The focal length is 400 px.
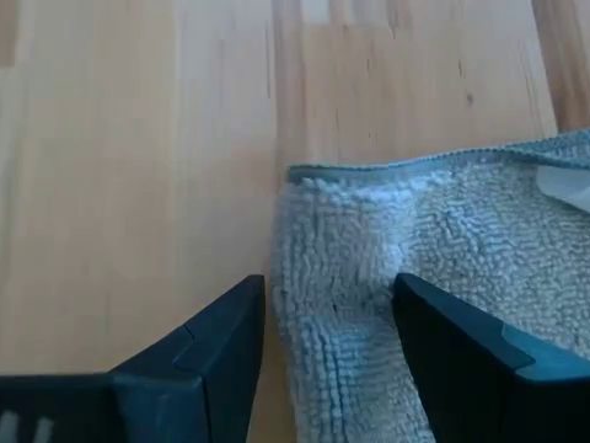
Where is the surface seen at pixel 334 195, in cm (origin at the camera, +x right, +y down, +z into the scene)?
(1.2, -0.8, 11.6)

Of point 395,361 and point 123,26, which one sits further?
point 123,26

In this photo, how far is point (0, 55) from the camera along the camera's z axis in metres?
0.128

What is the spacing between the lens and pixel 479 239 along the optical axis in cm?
12.3

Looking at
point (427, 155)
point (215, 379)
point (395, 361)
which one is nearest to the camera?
point (215, 379)

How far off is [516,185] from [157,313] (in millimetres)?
120

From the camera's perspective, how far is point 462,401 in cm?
7.2

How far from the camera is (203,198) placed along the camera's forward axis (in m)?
0.123

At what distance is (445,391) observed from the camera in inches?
3.07

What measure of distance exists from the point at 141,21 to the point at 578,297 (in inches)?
6.68

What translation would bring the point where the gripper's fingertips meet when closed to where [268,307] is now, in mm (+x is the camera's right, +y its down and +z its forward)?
(-18, 6, 7)

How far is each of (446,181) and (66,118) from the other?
123 millimetres

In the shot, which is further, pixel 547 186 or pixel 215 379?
pixel 547 186

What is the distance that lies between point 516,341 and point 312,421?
0.059 meters

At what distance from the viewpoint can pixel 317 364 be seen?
0.107 meters

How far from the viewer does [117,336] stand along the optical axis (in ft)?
0.361

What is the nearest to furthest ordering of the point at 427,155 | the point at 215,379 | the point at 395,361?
the point at 215,379
the point at 395,361
the point at 427,155

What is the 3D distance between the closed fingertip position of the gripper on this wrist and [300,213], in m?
0.024

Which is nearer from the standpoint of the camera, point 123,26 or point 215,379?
point 215,379

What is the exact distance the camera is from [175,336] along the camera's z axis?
0.068 meters

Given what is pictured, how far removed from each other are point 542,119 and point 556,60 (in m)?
0.027

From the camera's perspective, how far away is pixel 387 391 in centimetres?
11.0

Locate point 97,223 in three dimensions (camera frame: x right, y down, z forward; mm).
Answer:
(-59, 1, 117)

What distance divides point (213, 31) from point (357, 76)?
2.07 inches

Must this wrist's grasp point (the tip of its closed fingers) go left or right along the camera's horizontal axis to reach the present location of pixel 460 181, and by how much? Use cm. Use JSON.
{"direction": "right", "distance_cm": 4.4}

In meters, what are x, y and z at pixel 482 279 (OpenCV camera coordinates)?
(0.057, 0.018, 0.121)

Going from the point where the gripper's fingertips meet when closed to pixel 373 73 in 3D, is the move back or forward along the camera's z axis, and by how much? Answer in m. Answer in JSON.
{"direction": "forward", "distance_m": 0.031}
